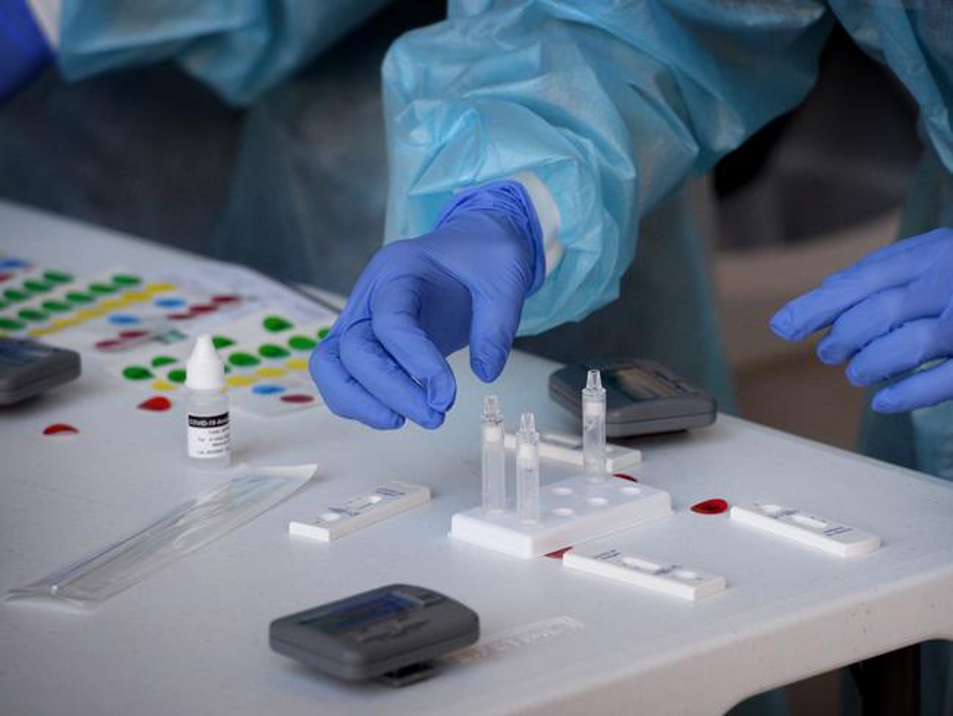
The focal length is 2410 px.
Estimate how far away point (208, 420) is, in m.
1.127
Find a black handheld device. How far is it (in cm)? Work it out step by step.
Location: (377, 634)
Endpoints: (269, 641), (478, 625)
Size in pixels = sqrt((478 - 269)^2 + (641 - 625)^2) = 210 px
True size: about 8.0 cm
Depth = focal length * true size / size in pixels = 2410 * 8.0 / 210 = 91.8 cm
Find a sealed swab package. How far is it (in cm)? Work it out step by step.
Location: (170, 536)
Endpoints: (6, 597), (314, 465)
Size in pixels = sqrt((314 - 6)^2 + (597 - 465)^2) = 335 px
True size: about 14.6 cm
Depth = focal length * true size / size in pixels = 2410 * 14.6 / 335 = 105.0 cm
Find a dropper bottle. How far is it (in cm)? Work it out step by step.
Location: (207, 408)
Endpoints: (203, 335), (213, 468)
Size in pixels = sqrt((213 - 203)^2 + (468 - 335)^2) = 133 px
True size: about 6.3 cm
Depth = focal length * true size / size in pixels = 2410 * 6.3 / 133 = 114.2 cm
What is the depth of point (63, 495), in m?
1.103
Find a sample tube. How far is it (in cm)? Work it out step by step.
Location: (493, 457)
Endpoints: (490, 395), (496, 514)
Size in pixels = sqrt((496 - 490)^2 + (514 - 395)^2) = 119 px
True size: about 5.1 cm
Depth = focal length * true size / size in pixels = 2410 * 5.1 / 119 = 103.3 cm
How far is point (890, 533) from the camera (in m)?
1.048
